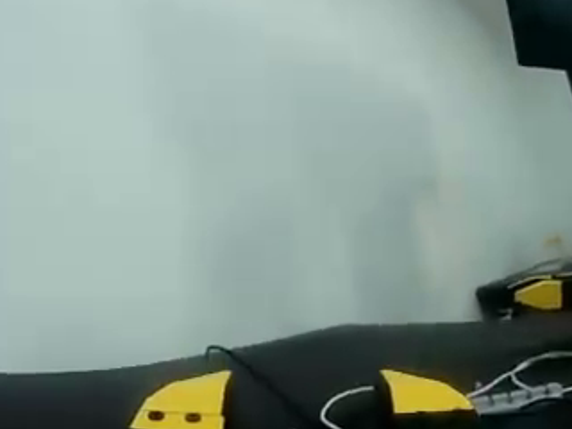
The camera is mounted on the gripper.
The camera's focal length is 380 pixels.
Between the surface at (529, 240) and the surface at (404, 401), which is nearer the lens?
surface at (404, 401)

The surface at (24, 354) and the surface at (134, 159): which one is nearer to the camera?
surface at (24, 354)

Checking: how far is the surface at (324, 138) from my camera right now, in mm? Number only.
928

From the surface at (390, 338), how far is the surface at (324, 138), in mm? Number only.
516

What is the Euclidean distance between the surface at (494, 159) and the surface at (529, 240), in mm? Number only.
515

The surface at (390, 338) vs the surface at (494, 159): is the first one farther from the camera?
no

